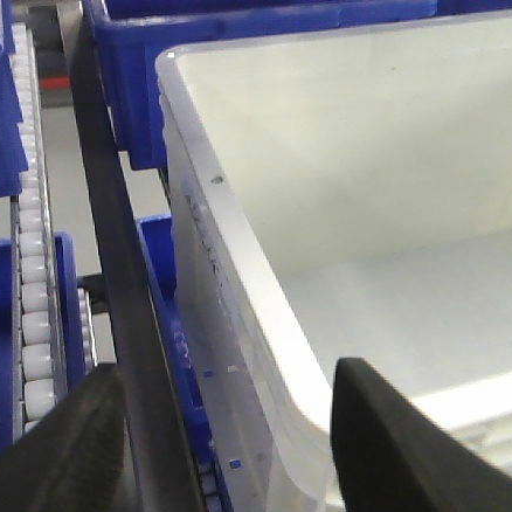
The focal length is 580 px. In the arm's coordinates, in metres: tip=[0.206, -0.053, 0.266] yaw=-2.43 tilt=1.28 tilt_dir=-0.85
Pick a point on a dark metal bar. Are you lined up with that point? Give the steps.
Dark metal bar: at (122, 292)
Spot straight below the gripper: below the image
Error right in the image: about -0.091 m
Error up in the image: about 0.295 m
Image right, in the arm's axes = (cos(yaw), sin(yaw)) = (cos(-2.43), sin(-2.43)) = (-0.757, -0.653)
Image up, in the arm's axes = (-sin(yaw), cos(yaw)) = (0.653, -0.757)
Move = error right * image right + error up * image up = -0.091 * (-0.757, -0.653) + 0.295 * (0.653, -0.757) = (0.262, -0.164) m
Target = tip + move = (0.206, -0.053) + (0.262, -0.164) = (0.468, -0.217) m
Distance to move = sqrt(0.262^2 + (-0.164)^2) = 0.309 m
Lined up (within 0.02 m)? 0.309 >= 0.02, so no
